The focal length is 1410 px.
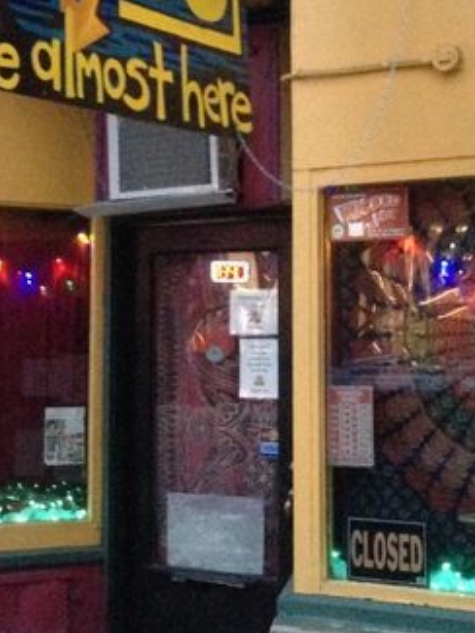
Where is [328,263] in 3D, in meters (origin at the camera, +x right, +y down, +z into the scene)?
(0.39, -0.23, 6.06)

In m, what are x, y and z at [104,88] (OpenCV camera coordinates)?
(-0.45, -0.76, 4.68)

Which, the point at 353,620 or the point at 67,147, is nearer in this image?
the point at 353,620

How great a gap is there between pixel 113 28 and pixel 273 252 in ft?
8.05

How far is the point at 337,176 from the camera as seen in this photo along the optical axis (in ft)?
19.6

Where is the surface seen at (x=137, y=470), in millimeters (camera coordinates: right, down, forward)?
(-524, 799, 7444)

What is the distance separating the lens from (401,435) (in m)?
5.93

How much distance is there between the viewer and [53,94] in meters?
4.48

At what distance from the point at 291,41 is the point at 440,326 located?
1507 mm

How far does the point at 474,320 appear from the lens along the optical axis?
5787 millimetres

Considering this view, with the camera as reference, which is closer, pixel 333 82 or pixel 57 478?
pixel 333 82

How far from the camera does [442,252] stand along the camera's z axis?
19.2 ft

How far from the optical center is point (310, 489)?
600cm

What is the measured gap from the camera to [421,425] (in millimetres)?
5890

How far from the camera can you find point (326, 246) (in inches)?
238

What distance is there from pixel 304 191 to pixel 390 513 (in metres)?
1.40

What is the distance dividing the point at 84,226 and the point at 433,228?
2308mm

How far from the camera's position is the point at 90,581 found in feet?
24.2

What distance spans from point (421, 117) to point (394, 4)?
0.51 meters

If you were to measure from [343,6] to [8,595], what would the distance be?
132 inches
